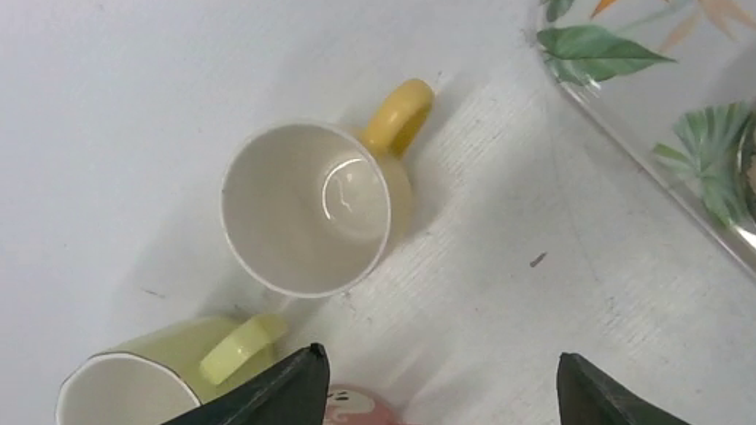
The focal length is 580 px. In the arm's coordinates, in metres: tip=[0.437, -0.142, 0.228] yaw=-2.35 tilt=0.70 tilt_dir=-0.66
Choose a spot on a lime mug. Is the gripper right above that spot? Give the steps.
Lime mug: pixel (140, 377)
Going straight down, the gripper lands at: (490, 258)
Gap right in the picture ≈ -0.161 m
Gap up in the picture ≈ -0.046 m
Picture right, in the arm's axes = (cos(yaw), sin(yaw)) = (cos(-2.35), sin(-2.35)) = (-0.703, -0.711)
Picture up, in the arm's axes = (-sin(yaw), cos(yaw)) = (0.711, -0.703)
Move = gap right × picture right + gap up × picture up = -0.161 × (-0.703, -0.711) + (-0.046) × (0.711, -0.703) = (0.080, 0.147) m
New position = tip + move = (0.437, -0.142) + (0.080, 0.147) = (0.517, 0.005) m
Distance to move = √(0.080² + 0.147²) = 0.167 m
Lined up (within 0.02 m)? 0.167 ≥ 0.02, so no
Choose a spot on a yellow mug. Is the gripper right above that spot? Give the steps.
Yellow mug: pixel (310, 205)
Going straight down, the gripper lands at: (490, 258)
Gap right in the picture ≈ -0.106 m
Gap up in the picture ≈ 0.032 m
Picture right, in the arm's axes = (cos(yaw), sin(yaw)) = (cos(-2.35), sin(-2.35)) = (-0.703, -0.711)
Picture up, in the arm's axes = (-sin(yaw), cos(yaw)) = (0.711, -0.703)
Move = gap right × picture right + gap up × picture up = -0.106 × (-0.703, -0.711) + 0.032 × (0.711, -0.703) = (0.097, 0.053) m
New position = tip + move = (0.437, -0.142) + (0.097, 0.053) = (0.534, -0.089) m
Distance to move = √(0.097² + 0.053²) = 0.111 m
Lined up (within 0.02 m)? 0.111 ≥ 0.02, so no
